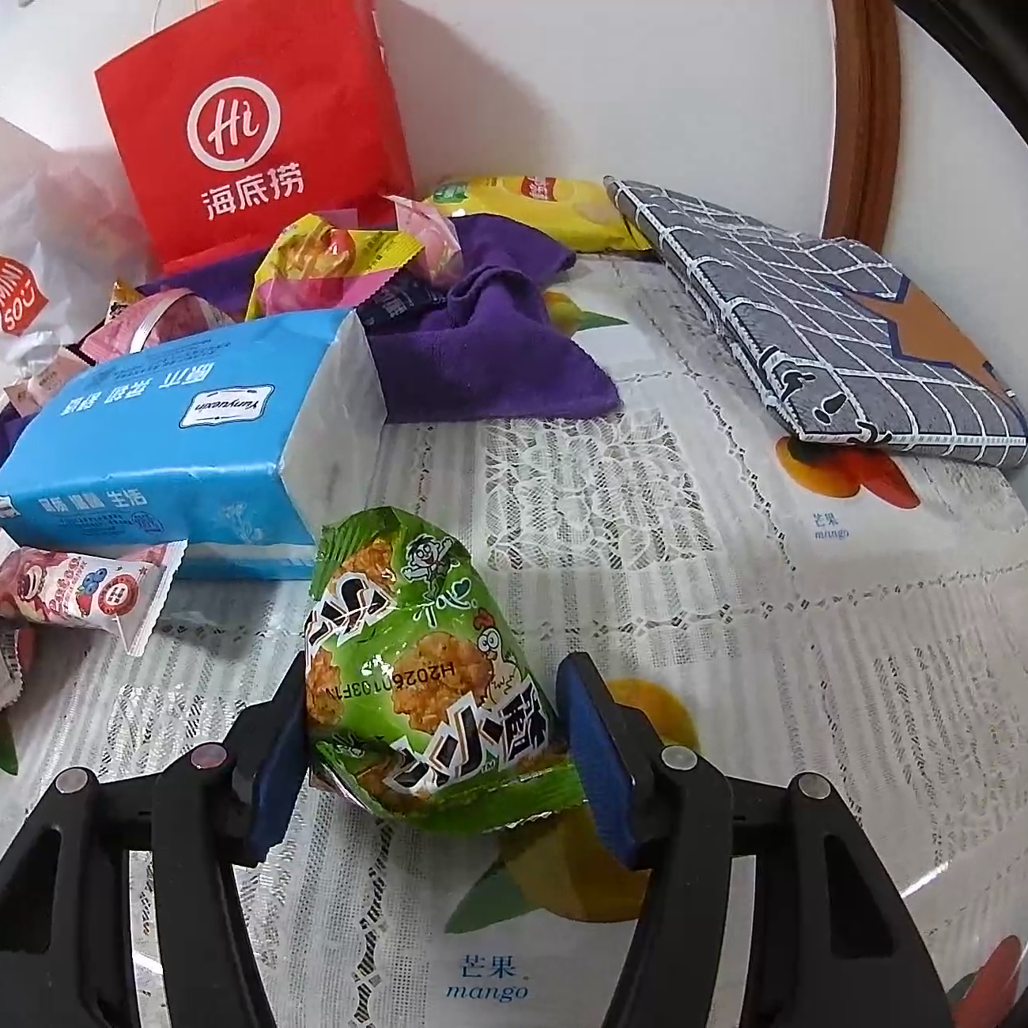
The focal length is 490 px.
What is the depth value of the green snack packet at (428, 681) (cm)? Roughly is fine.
9 cm
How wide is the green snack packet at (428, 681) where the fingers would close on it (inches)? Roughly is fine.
2 in
